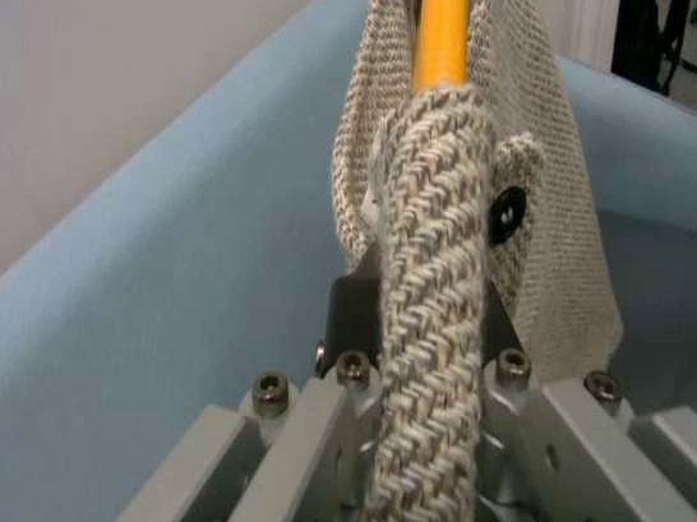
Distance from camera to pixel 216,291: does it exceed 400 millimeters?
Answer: Yes.
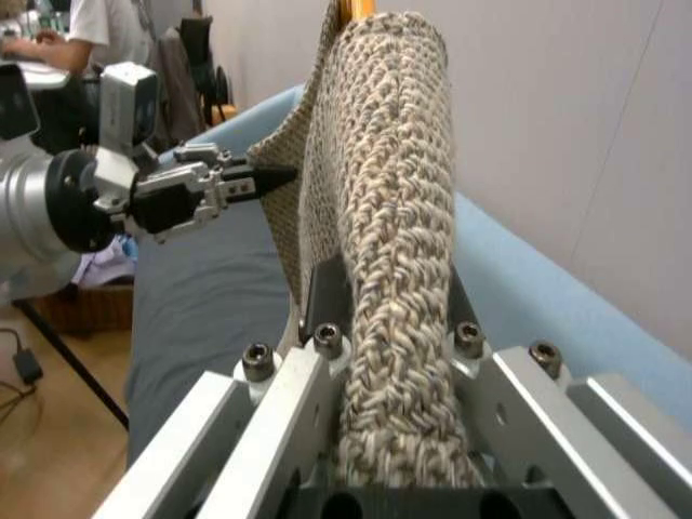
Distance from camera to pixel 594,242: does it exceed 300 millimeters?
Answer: Yes.
